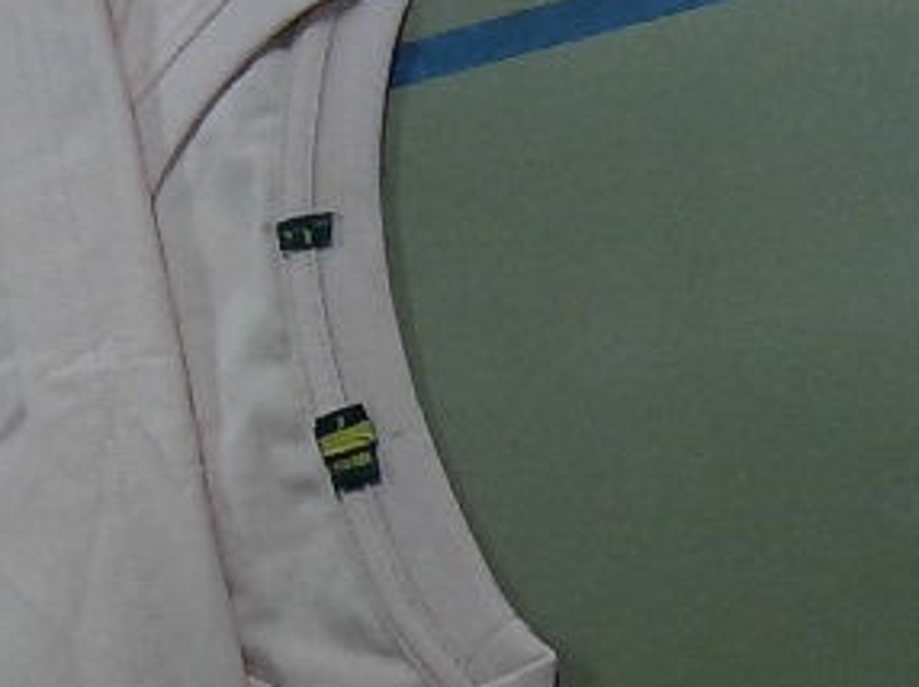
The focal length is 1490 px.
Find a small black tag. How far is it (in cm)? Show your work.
Position in the image: (345, 434)
Opposite edges: (338, 409), (363, 485)
Span in the image = sqrt((363 - 338)^2 + (485 - 409)^2) = 80 px
Actual span: about 1.7 cm
Depth = focal length * actual span / span in the image = 1490 * 1.7 / 80 = 31.7 cm
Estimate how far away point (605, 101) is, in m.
0.31
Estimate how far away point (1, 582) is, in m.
0.33
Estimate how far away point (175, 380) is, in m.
0.33
